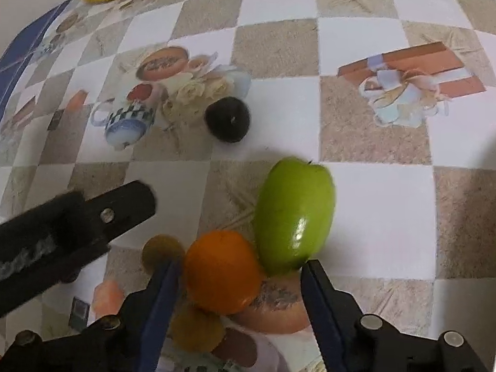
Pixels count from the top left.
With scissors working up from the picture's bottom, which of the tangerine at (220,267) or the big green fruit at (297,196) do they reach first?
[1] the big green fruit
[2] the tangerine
2

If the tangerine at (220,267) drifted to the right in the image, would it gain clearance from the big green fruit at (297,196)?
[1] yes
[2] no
2

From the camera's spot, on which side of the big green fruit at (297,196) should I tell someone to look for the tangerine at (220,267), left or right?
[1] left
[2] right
1

